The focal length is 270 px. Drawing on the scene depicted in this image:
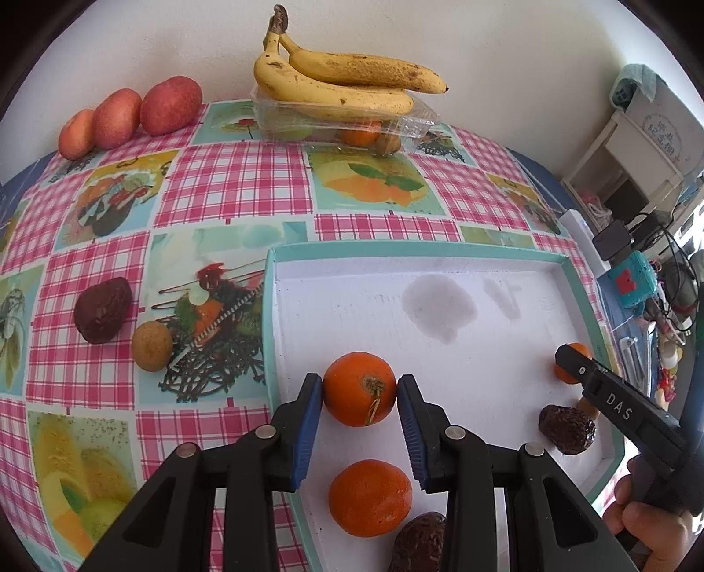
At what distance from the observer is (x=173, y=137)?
0.203m

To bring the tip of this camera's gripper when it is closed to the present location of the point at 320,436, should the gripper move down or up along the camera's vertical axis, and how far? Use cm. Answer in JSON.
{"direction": "down", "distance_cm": 3.0}

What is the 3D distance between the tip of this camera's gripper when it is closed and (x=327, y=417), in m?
0.026

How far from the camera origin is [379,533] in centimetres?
9.0

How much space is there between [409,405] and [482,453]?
35mm

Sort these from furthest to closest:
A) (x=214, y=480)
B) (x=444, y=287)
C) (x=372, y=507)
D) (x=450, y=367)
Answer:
(x=444, y=287) > (x=450, y=367) > (x=372, y=507) > (x=214, y=480)

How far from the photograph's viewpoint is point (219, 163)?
0.624 ft

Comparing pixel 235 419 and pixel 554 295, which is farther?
pixel 554 295

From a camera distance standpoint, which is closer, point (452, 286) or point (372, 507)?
point (372, 507)

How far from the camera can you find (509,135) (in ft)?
1.260

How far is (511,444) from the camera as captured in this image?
148mm

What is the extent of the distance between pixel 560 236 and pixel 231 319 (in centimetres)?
39.1

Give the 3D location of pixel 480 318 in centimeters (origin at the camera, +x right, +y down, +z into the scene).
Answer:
(9.2, 0.6, 18.6)

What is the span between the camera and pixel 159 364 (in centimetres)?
11.0

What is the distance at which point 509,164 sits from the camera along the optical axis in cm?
35.5

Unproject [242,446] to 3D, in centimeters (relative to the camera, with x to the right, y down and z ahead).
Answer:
(-3.3, 4.0, 6.7)

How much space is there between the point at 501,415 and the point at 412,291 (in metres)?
0.108

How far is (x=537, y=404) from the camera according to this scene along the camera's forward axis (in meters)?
0.167

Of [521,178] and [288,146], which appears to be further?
[521,178]

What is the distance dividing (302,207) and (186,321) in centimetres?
11.3

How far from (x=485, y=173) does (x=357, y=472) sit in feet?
1.237

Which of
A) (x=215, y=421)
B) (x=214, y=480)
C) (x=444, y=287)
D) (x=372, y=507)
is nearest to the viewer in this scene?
(x=214, y=480)

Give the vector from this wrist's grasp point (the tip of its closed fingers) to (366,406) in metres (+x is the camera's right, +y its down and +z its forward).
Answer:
(0.004, 0.005, -0.023)

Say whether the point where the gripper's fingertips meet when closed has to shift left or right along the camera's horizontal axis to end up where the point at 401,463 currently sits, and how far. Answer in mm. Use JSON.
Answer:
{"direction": "right", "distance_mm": 25}

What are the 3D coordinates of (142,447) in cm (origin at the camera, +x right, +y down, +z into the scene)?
(-11.6, 7.5, 9.8)

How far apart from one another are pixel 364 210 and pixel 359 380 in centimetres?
13.7

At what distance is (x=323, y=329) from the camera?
0.498 ft
